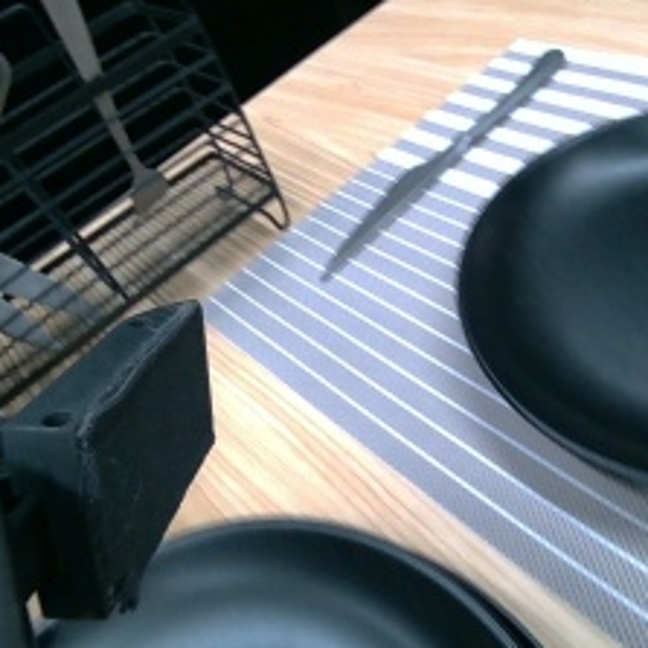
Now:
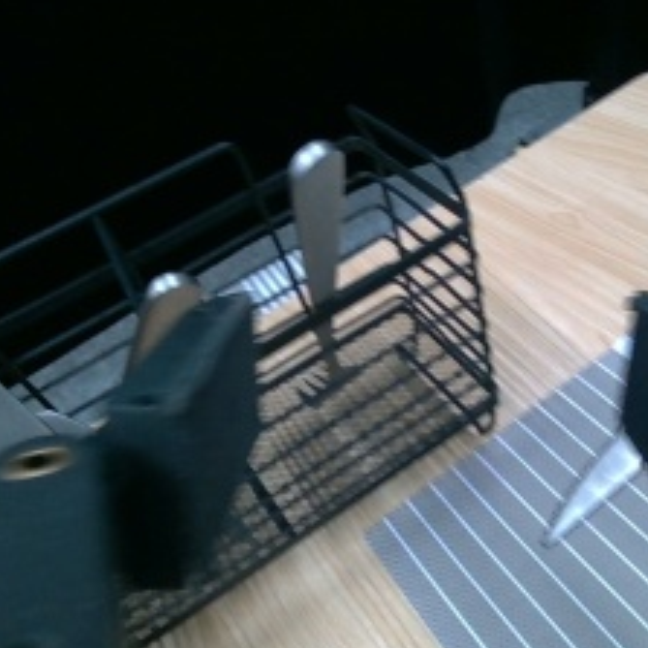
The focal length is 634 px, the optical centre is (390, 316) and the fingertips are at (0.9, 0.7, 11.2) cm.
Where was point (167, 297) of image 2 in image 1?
out of view
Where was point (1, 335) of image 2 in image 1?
out of view
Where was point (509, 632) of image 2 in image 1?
[301, 338]
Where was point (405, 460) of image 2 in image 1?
[205, 244]
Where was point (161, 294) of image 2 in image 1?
out of view
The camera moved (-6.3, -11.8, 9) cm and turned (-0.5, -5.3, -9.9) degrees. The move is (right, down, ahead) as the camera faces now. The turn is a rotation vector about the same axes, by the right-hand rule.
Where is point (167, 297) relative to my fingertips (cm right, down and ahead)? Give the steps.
Same point in image 1: out of view, so can't triangulate
Depth ~ 14.1 cm
Right of the camera = (x - centre x) * depth / focal length = (167 - 390) * 14.1 / 634 = -5.0 cm
Down from the camera = (y - centre y) * depth / focal length = (297 - 316) * 14.1 / 634 = -0.4 cm
From the fingertips = (right, down, depth) - fingertips = (-5.0, -0.4, 14.1) - (0.9, 0.7, 11.2) = (-5.9, -1.1, 2.9) cm
Between the fingers? no
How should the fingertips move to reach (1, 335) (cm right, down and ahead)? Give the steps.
Same point in image 1: out of view, so can't triangulate
Depth ~ 22.3 cm
Right of the camera = (x - centre x) * depth / focal length = (1 - 390) * 22.3 / 634 = -13.7 cm
Down from the camera = (y - centre y) * depth / focal length = (335 - 316) * 22.3 / 634 = 0.7 cm
From the fingertips = (right, down, depth) - fingertips = (-13.7, 0.7, 22.3) - (0.9, 0.7, 11.2) = (-14.6, 0.0, 11.1) cm
Between the fingers? no
